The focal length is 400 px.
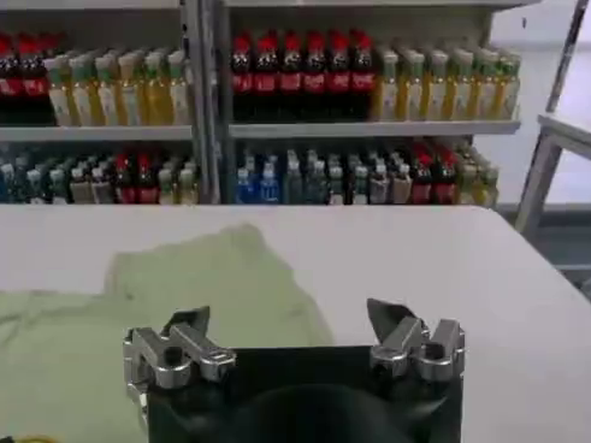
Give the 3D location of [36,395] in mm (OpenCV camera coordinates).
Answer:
(-184, 123, 272)

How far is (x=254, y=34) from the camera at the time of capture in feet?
4.431

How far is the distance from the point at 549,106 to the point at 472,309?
3.343 feet

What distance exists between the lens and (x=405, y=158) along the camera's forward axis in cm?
138.7

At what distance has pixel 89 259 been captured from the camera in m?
0.429

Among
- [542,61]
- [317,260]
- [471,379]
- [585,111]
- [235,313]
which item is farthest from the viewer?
[585,111]

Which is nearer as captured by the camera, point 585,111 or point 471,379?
point 471,379

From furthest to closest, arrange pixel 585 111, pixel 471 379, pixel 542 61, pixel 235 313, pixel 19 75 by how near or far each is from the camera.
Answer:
pixel 585 111
pixel 542 61
pixel 19 75
pixel 235 313
pixel 471 379

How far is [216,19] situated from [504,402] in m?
1.124

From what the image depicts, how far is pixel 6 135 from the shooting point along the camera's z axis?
1.182 metres

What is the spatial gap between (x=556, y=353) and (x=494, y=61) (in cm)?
108.8

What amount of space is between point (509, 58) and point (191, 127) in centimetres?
94.9

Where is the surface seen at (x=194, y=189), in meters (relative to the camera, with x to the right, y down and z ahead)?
(-0.331, -0.103, 1.292)

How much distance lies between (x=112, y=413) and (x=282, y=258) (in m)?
0.227

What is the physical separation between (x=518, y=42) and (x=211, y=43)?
3.772 feet

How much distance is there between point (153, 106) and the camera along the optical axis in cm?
120.4

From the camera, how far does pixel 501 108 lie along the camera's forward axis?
122.6 centimetres

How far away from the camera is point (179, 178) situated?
4.200ft

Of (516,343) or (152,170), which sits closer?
(516,343)

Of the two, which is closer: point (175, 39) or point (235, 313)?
point (235, 313)

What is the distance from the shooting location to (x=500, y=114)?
123.6 cm

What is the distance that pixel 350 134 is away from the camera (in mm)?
1229

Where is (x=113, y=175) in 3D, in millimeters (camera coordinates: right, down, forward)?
(-604, -153, 1301)
